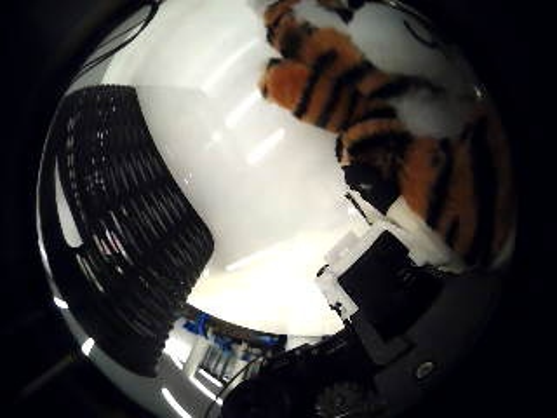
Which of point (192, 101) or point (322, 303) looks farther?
point (322, 303)

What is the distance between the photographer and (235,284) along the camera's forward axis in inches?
6.20

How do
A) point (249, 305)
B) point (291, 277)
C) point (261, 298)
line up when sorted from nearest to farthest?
point (291, 277), point (261, 298), point (249, 305)

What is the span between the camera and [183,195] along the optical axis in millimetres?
104

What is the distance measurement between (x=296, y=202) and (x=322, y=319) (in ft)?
0.728

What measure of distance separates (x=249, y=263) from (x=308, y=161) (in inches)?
4.43

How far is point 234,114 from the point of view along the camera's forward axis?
70mm

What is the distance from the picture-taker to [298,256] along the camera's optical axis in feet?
0.364

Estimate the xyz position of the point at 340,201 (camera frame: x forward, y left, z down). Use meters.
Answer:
(0.082, -0.042, -0.003)

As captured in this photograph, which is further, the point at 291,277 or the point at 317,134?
the point at 291,277

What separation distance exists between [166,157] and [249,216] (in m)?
0.096

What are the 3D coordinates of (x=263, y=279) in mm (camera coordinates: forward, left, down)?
(137, 15, 84)

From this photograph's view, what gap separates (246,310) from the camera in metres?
0.203

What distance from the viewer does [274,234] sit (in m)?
0.105

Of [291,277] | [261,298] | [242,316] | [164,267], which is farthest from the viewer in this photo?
[242,316]

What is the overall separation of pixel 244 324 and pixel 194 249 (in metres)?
0.334

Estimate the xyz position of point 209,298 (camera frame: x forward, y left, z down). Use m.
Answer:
(0.217, 0.138, 0.192)

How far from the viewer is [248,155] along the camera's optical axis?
0.265ft

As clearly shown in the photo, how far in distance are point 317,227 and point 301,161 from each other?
0.160 ft

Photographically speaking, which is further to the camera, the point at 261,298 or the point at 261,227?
the point at 261,298

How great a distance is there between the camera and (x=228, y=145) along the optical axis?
8.0 centimetres

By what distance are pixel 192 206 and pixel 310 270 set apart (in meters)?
0.127

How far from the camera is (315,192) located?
0.083 metres
